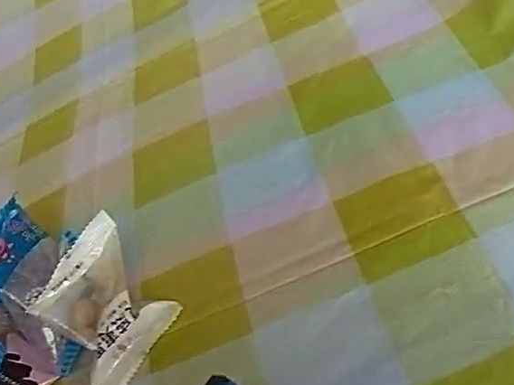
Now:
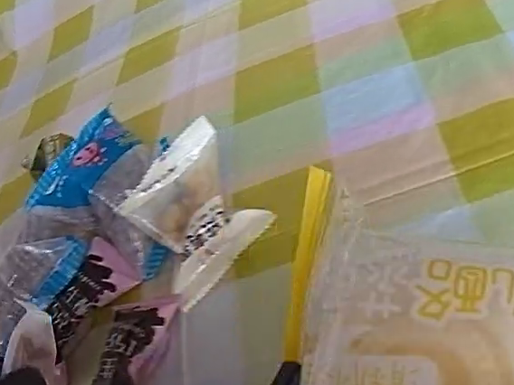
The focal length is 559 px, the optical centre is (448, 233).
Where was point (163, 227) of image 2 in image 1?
[75, 325]
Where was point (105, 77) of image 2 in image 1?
[7, 155]
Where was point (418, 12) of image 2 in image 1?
[308, 81]
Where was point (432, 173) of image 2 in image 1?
[330, 254]
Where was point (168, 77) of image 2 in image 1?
[68, 156]
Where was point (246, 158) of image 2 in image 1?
[149, 245]
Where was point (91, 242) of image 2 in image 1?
[7, 340]
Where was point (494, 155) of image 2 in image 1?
[390, 233]
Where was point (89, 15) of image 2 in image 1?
out of view
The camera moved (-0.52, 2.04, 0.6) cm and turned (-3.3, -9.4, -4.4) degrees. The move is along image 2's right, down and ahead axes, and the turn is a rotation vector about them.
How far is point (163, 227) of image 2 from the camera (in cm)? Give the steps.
Match in image 1: (75, 325)
Lens distortion: too large to triangulate
Depth ≈ 23.8 cm
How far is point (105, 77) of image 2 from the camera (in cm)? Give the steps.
Match in image 1: (7, 155)
Lens distortion: too large to triangulate
Depth ≈ 38.7 cm
